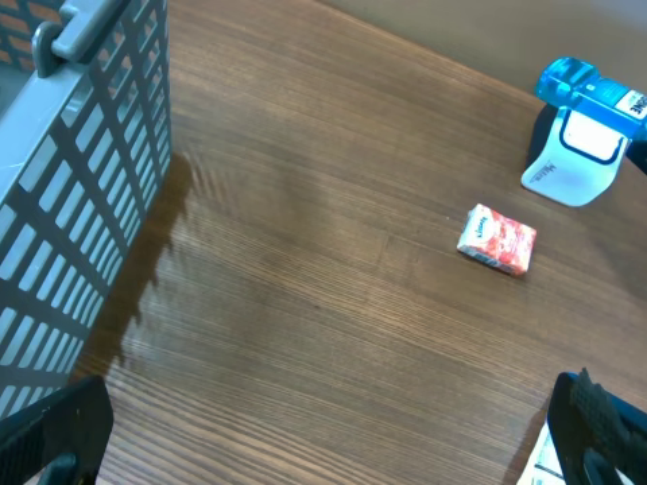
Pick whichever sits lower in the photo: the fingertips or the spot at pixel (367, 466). the spot at pixel (367, 466)
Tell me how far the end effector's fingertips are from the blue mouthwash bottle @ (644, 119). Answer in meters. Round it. 0.41
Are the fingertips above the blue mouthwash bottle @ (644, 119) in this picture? no
